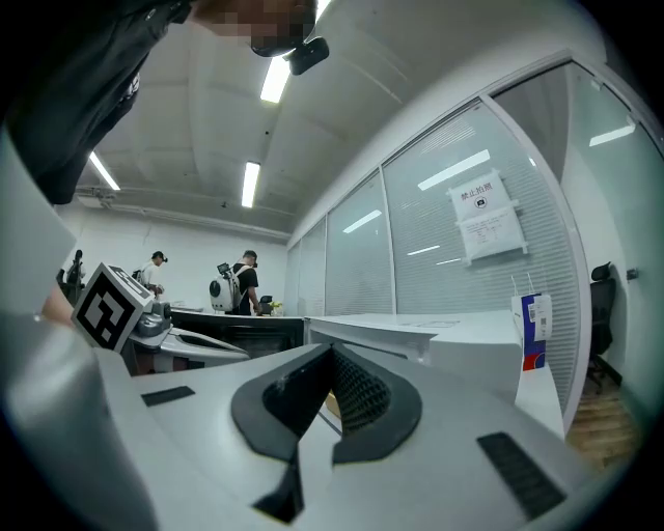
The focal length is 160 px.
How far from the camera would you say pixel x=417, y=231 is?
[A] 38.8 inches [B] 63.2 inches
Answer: A
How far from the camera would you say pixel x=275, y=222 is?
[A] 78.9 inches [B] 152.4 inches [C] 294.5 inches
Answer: B
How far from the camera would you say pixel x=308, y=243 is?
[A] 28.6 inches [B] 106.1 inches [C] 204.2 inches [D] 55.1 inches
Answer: B
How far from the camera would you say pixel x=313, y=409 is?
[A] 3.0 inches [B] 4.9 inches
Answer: A
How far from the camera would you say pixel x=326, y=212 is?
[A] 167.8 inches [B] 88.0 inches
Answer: B
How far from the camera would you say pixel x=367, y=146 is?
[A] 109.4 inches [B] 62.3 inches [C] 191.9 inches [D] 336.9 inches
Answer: B
